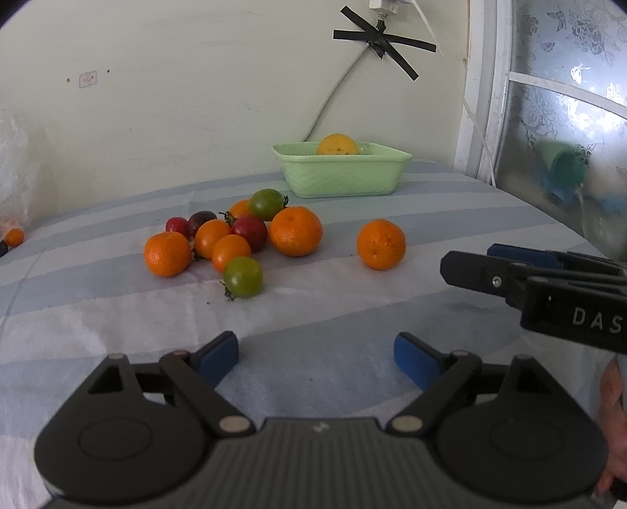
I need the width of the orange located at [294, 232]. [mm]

40 millimetres

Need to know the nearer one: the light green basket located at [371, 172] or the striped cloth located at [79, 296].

the striped cloth

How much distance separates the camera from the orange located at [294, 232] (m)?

0.216 metres

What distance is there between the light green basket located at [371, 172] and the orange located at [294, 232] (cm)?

17.0 centimetres

